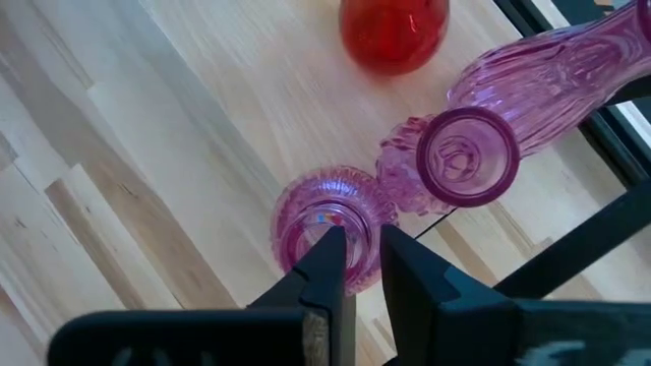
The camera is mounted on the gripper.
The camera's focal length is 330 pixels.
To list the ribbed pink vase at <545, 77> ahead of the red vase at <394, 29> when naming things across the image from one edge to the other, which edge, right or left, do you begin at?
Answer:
right
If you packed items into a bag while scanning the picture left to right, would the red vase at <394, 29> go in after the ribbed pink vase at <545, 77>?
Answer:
no
